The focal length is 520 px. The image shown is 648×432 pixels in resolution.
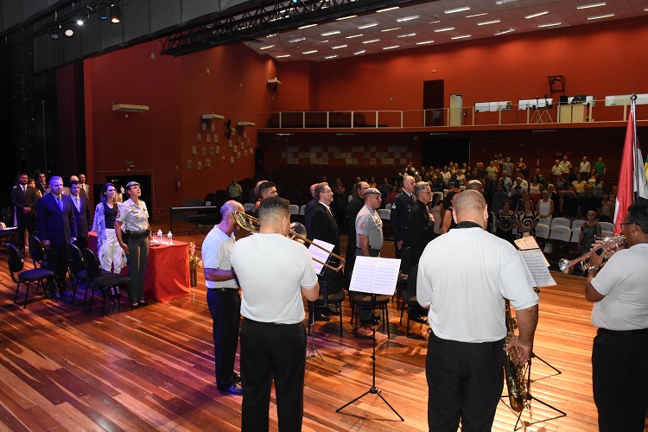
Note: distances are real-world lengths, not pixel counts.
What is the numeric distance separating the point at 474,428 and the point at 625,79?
19427 millimetres

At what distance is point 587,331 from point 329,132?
16.4 metres

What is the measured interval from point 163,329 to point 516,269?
4.41 m

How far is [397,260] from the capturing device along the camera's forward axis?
404 cm

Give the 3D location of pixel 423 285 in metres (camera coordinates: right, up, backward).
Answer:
(0.50, -0.35, -2.62)

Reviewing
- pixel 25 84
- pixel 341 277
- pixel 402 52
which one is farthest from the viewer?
pixel 402 52

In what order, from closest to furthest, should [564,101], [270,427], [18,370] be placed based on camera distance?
1. [270,427]
2. [18,370]
3. [564,101]

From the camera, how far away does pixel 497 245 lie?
7.82 feet

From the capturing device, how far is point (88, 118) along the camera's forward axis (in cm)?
1271

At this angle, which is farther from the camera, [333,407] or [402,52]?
[402,52]

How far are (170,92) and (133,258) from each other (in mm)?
10621

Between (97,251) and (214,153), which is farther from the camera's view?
(214,153)

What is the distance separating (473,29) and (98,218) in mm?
16272

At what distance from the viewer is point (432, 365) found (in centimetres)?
254

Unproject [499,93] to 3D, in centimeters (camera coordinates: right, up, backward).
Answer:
(691, 481, -2052)

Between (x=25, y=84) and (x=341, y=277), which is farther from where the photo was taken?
(x=25, y=84)

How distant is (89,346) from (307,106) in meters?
20.1

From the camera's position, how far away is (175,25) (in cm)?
929

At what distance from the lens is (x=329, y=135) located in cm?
2244

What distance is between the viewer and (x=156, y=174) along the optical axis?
50.8 ft

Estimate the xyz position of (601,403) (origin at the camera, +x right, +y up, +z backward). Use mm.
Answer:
(1563, -1057, -2936)

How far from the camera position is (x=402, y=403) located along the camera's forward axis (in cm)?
395

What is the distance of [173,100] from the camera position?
15945 mm
